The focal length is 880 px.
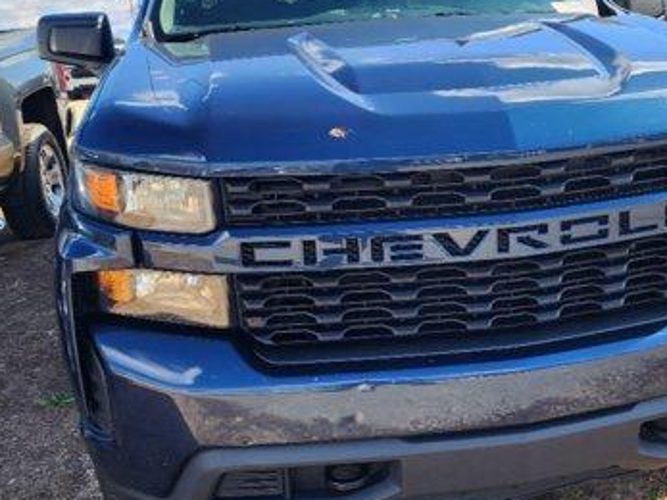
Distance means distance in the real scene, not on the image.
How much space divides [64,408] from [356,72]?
83.6 inches

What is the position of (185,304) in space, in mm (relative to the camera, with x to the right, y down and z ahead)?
(-318, 118, 1963)

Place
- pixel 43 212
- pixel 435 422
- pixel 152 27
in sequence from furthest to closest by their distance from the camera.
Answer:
pixel 43 212, pixel 152 27, pixel 435 422

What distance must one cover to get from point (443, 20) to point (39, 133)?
383 cm

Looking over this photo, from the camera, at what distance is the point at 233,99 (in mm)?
2063

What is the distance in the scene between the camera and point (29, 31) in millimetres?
6333

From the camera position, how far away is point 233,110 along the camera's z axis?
200 centimetres

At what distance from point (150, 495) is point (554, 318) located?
0.99 metres

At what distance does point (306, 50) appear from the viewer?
2462mm

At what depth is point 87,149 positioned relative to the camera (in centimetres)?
203

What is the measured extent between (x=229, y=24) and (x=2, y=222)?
2.67 meters

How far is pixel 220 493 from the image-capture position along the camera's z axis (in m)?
2.01

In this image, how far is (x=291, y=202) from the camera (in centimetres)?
189

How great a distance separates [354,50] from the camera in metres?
2.42

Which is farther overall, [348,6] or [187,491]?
[348,6]

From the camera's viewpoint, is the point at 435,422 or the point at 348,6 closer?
the point at 435,422

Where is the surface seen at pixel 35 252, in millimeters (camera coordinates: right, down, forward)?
(-1919, 16, 5962)

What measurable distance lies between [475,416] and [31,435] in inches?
85.3

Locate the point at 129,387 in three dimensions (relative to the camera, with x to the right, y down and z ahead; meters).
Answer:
(-0.43, 0.29, 1.95)

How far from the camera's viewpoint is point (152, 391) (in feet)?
6.34

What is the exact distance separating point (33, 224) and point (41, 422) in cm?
270

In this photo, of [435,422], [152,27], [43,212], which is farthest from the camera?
[43,212]

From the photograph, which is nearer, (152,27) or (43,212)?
(152,27)
